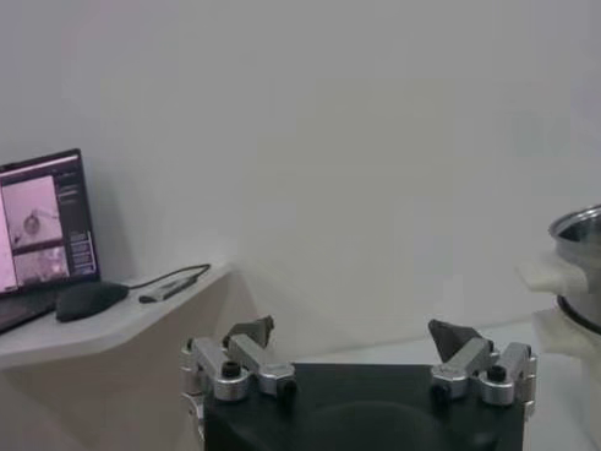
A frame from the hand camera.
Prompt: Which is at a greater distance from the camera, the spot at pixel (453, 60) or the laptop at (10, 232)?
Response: The laptop at (10, 232), by depth.

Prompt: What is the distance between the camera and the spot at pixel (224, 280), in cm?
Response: 78.5 centimetres, roughly.

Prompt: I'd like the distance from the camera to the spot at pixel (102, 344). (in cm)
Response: I'd estimate 45.2 centimetres.

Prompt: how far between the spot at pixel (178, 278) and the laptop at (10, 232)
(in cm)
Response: That's roughly 39.7 centimetres.

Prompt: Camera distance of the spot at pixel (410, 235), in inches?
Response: The camera is 27.4 inches from the spot at pixel (410, 235).

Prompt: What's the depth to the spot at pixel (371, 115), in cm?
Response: 68.7 centimetres from the camera.

